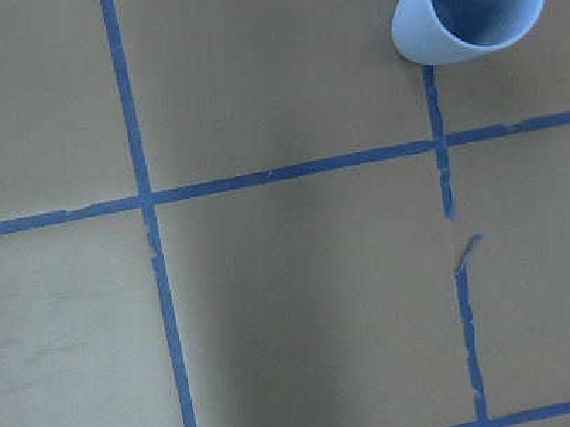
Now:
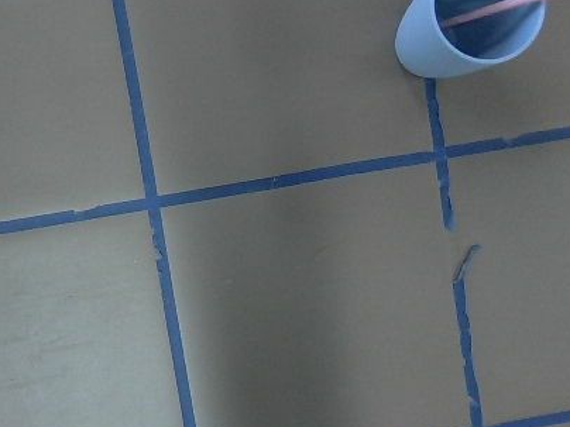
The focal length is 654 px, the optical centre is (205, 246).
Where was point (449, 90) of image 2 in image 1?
[447, 77]
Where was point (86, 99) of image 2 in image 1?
[75, 95]
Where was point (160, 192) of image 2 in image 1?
[153, 189]
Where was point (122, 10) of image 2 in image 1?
[109, 3]
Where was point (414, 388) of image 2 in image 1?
[417, 381]
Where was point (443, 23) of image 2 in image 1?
[440, 9]
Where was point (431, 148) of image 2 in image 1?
[430, 137]
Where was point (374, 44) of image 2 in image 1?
[370, 31]
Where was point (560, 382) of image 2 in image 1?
[566, 372]
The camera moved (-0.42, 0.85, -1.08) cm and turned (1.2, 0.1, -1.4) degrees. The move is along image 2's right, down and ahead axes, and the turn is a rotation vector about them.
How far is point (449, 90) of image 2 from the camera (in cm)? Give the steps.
In image 1: (447, 77)
Lens distortion: small
Corrected for the turn = (447, 77) rotated by (-1.2, -0.1, 1.4) degrees = (448, 98)
Shift in y = 98 − 90 = 8 px, too small to triangulate
Depth ≈ 53.3 cm
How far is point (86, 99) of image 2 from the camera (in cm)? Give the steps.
In image 1: (75, 95)
Lens distortion: small
Corrected for the turn = (75, 95) rotated by (-1.2, -0.1, 1.4) degrees = (78, 106)
Shift in x = 78 − 86 = -8 px, too small to triangulate
Depth ≈ 52.2 cm
